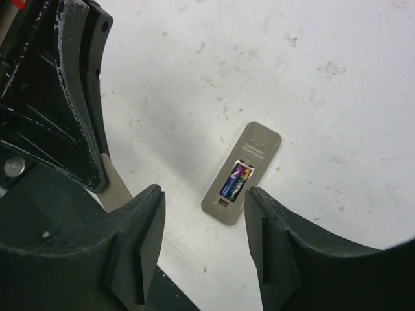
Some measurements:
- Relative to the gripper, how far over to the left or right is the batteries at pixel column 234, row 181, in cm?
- Taken left-right from the claw, the batteries at pixel column 234, row 181 is located 3.4cm right.
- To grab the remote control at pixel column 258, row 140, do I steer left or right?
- To grasp the remote control at pixel column 258, row 140, the jaws have to slide right.
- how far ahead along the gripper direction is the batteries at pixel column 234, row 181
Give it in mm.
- Looking down the gripper's axis, the fingertips are behind the batteries at pixel column 234, row 181 by 116mm.
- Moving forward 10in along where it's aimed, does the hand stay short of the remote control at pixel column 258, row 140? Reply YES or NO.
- NO.
